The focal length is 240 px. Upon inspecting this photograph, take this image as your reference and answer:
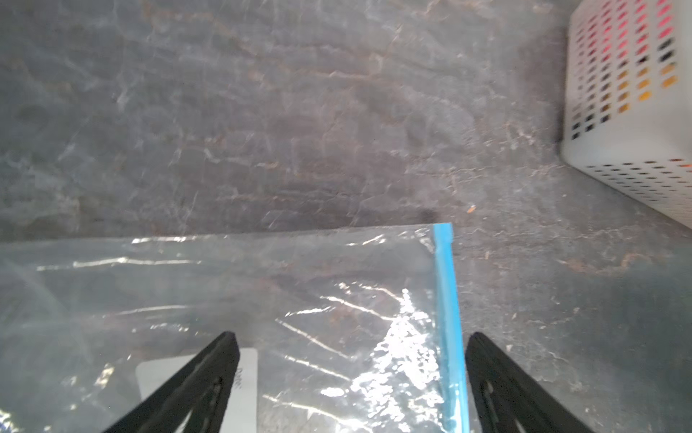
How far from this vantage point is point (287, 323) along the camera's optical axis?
0.522 feet

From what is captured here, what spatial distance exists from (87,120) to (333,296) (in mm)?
184

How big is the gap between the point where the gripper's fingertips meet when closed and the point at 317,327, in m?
0.077

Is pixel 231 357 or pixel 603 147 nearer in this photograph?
pixel 231 357

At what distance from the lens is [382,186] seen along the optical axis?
195 millimetres

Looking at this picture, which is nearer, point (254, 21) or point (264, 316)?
point (264, 316)

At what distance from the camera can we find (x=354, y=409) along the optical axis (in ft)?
0.532

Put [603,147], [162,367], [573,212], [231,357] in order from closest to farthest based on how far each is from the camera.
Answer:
[231,357]
[162,367]
[603,147]
[573,212]

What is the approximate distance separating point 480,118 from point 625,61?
0.117 metres

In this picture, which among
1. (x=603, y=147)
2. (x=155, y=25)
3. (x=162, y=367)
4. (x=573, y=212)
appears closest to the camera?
(x=162, y=367)

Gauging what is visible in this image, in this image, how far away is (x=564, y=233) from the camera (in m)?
0.243

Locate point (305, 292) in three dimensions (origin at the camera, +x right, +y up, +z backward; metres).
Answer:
(-0.031, -0.053, -0.165)

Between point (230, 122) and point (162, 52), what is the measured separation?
6.1 centimetres

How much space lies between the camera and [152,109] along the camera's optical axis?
15.7 cm

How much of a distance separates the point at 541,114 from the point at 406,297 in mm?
239

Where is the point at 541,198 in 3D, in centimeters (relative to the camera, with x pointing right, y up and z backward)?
(19.1, 0.9, -24.2)

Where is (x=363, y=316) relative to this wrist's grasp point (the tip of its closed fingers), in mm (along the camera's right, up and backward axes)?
(11, -21, -80)

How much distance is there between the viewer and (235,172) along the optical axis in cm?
16.5

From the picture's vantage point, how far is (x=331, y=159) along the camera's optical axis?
18.6 cm

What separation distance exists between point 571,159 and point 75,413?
41.1 centimetres

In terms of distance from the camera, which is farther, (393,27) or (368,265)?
(393,27)

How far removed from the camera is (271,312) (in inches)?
6.19

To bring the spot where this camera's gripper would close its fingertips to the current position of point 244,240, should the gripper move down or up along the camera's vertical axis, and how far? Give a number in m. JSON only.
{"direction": "up", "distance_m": 0.032}

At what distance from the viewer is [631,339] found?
246 mm

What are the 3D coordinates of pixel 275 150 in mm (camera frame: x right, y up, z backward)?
(-54, 40, -175)

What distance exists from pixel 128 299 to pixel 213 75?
0.144 metres

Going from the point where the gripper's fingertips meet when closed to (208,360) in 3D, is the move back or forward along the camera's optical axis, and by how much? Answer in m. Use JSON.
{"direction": "back", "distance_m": 0.017}
